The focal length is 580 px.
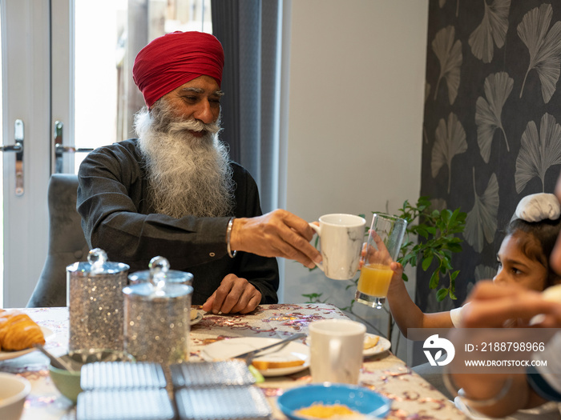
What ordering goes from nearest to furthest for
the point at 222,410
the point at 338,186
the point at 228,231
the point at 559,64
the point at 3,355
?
the point at 222,410, the point at 3,355, the point at 228,231, the point at 559,64, the point at 338,186

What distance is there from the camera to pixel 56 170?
10.4 feet

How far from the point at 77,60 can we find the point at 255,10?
1004 mm

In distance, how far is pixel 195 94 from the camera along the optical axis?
2.26m

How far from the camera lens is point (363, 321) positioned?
315 cm

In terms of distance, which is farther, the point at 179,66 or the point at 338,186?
the point at 338,186

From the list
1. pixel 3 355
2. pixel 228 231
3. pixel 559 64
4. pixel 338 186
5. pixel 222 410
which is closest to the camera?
pixel 222 410

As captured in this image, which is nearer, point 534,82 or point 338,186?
point 534,82

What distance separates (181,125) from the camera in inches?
89.0

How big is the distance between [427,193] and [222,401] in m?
2.43

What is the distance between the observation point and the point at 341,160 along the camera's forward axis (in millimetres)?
3043

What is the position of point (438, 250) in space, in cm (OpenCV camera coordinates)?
(70, 18, 259)

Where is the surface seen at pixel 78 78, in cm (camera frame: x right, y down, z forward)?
(-110, -72, 320)

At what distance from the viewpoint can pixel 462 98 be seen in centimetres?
274

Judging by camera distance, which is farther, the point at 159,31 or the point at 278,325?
the point at 159,31

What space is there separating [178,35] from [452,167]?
1.44 meters

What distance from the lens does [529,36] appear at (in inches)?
88.6

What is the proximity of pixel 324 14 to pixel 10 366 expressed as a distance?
2.36 m

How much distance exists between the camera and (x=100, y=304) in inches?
42.9

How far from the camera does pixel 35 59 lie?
3.09m

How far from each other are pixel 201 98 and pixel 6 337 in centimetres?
135

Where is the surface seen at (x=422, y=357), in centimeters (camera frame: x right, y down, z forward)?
(72, 75, 297)

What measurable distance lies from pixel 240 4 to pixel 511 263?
2140 millimetres
